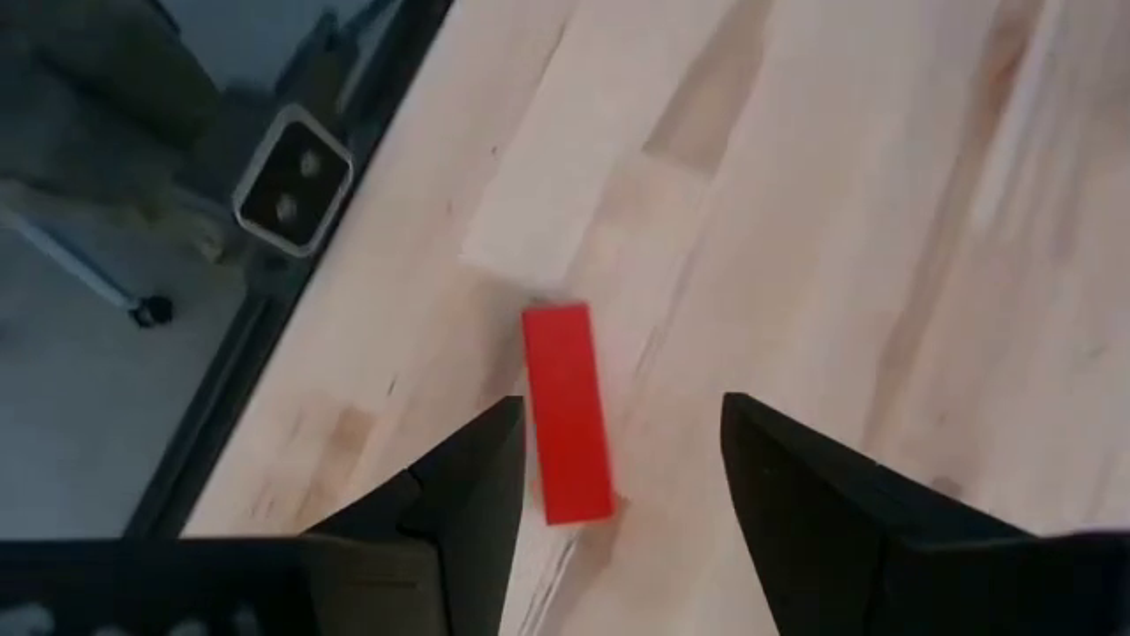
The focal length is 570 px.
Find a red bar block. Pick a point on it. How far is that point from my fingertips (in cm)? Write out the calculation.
Where the fingertips would meet: at (631, 418), depth: about 10.9 cm
Red bar block: at (569, 412), depth: about 20.5 cm
Ahead = object depth - fingertip depth = 20.5 - 10.9 = 9.6 cm
Right of the fingertips: about -1.3 cm
Down from the fingertips: about 1.4 cm
Straight-line distance = sqrt(ahead^2 + right^2 + down^2) = sqrt(9.6^2 + (-1.3)^2 + 1.4^2) = 9.8 cm
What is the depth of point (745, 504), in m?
0.093
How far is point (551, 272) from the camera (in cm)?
22.5
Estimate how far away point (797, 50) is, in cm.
23.5
